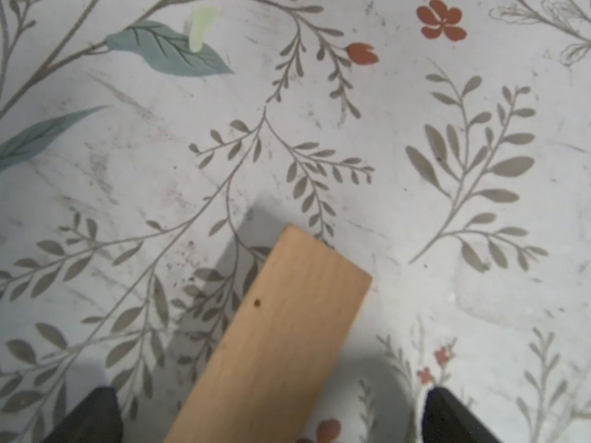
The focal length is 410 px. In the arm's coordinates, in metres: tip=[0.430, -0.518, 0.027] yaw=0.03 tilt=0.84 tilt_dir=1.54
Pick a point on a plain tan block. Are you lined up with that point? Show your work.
Plain tan block: pixel (253, 368)
Where the gripper would land if lowered vertically: (268, 406)
Gap right in the image ~ -0.004 m
Gap up in the image ~ 0.008 m
Image right, in the arm's axes = (cos(yaw), sin(yaw)) = (cos(0.03), sin(0.03)) = (1.000, 0.030)
Image up, in the arm's axes = (-sin(yaw), cos(yaw)) = (-0.030, 1.000)
Move = gap right * image right + gap up * image up = -0.004 * (1.000, 0.030) + 0.008 * (-0.030, 1.000) = (-0.004, 0.008) m
New position = tip + move = (0.430, -0.518) + (-0.004, 0.008) = (0.426, -0.510) m
Distance to move = sqrt((-0.004)**2 + 0.008**2) = 0.009 m
Lined up (within 0.02 m)? 0.009 < 0.02, so yes
